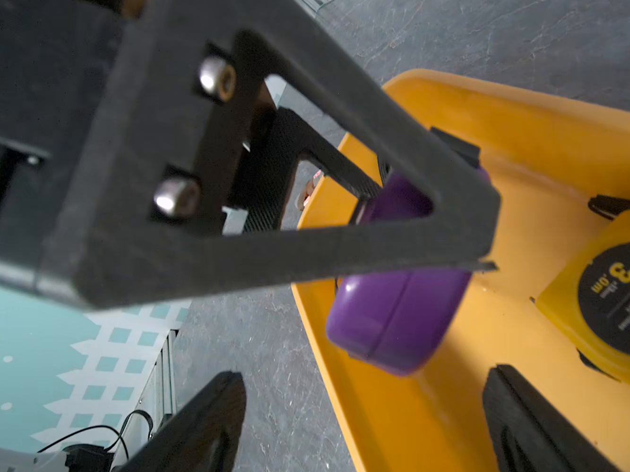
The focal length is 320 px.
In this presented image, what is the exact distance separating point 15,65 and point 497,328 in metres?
0.201

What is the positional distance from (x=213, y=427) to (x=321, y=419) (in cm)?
20.3

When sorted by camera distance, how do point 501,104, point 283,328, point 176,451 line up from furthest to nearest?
1. point 283,328
2. point 501,104
3. point 176,451

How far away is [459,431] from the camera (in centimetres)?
16.7

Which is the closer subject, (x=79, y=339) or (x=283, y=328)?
(x=283, y=328)

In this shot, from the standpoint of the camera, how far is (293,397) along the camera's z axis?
0.308 meters

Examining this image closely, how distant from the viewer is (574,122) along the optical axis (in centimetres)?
10.7

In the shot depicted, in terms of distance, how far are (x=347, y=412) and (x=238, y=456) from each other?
256mm

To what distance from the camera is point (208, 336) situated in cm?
54.3

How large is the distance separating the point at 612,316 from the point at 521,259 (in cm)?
5.9

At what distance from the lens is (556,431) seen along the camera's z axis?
0.193 feet

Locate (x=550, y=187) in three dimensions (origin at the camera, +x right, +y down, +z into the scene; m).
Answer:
(0.134, -0.026, 0.161)

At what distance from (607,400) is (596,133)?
0.341 feet

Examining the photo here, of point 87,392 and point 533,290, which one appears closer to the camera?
point 533,290

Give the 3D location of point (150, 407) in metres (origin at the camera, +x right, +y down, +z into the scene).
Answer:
(-0.299, 0.296, 0.672)

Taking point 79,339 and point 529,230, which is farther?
point 79,339

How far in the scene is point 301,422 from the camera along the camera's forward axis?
0.288 meters

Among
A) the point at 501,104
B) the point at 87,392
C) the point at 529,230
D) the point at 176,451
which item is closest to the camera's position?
the point at 176,451

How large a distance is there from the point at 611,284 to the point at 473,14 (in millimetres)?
248

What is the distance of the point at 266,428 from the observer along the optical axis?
1.081 ft

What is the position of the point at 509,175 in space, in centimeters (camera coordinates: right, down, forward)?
(12.4, -3.6, 18.3)

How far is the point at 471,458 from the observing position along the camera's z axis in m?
0.155

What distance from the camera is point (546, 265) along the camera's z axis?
15.3 cm
